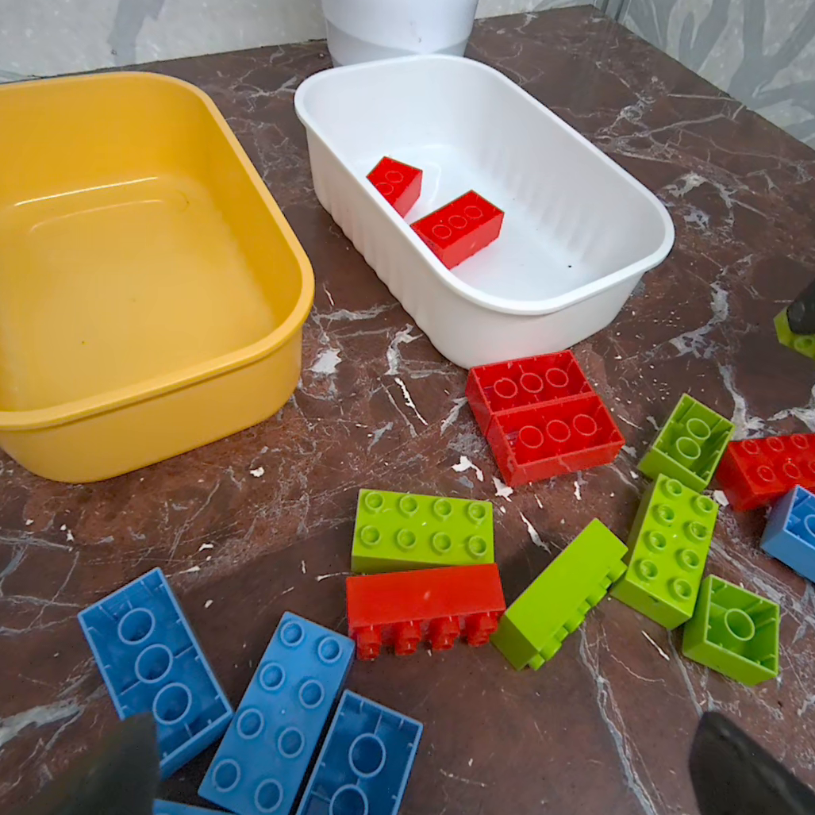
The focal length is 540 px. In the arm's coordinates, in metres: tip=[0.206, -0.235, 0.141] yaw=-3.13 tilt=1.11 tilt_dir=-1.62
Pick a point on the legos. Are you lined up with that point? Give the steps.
Legos: pixel (423, 534)
Spot straight below the gripper: (375, 809)
Offset right in the picture: about 0.017 m
Offset up in the picture: about 0.099 m
Picture right, in the arm's axes = (cos(yaw), sin(yaw)) = (cos(-3.13), sin(-3.13)) = (-1.000, -0.012)
Picture up, in the arm's axes = (-sin(yaw), cos(yaw)) = (0.012, -1.000)
Move = offset right * picture right + offset up * picture up = 0.017 * (-1.000, -0.012) + 0.099 * (0.012, -1.000) = (-0.016, -0.099) m
Goal = tip + move = (0.206, -0.235) + (-0.016, -0.099) = (0.190, -0.334) m
Length of the move = sqrt((-0.016)^2 + (-0.099)^2) = 0.100 m
Lined up (within 0.02 m)? 0.100 >= 0.02, so no
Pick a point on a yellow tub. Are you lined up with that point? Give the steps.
Yellow tub: pixel (101, 439)
Spot straight below the gripper: (375, 809)
Offset right in the picture: about -0.123 m
Offset up in the picture: about 0.121 m
Picture right, in the arm's axes = (cos(yaw), sin(yaw)) = (cos(-3.13), sin(-3.13)) = (-1.000, -0.012)
Picture up, in the arm's axes = (-sin(yaw), cos(yaw)) = (0.012, -1.000)
Move = offset right * picture right + offset up * picture up = -0.123 * (-1.000, -0.012) + 0.121 * (0.012, -1.000) = (0.124, -0.120) m
Goal = tip + move = (0.206, -0.235) + (0.124, -0.120) = (0.330, -0.355) m
Length of the move = sqrt(0.124^2 + (-0.120)^2) = 0.173 m
Lined up (within 0.02 m)? 0.173 >= 0.02, so no
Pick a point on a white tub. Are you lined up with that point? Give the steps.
White tub: pixel (530, 332)
Spot straight below the gripper: (375, 809)
Offset right in the picture: about 0.071 m
Offset up in the picture: about 0.198 m
Picture right, in the arm's axes = (cos(yaw), sin(yaw)) = (cos(-3.13), sin(-3.13)) = (-1.000, -0.012)
Picture up, in the arm's axes = (-sin(yaw), cos(yaw)) = (0.012, -1.000)
Move = offset right * picture right + offset up * picture up = 0.071 * (-1.000, -0.012) + 0.198 * (0.012, -1.000) = (-0.069, -0.199) m
Goal = tip + move = (0.206, -0.235) + (-0.069, -0.199) = (0.137, -0.434) m
Length of the move = sqrt((-0.069)^2 + (-0.199)^2) = 0.211 m
Lined up (within 0.02 m)? 0.211 >= 0.02, so no
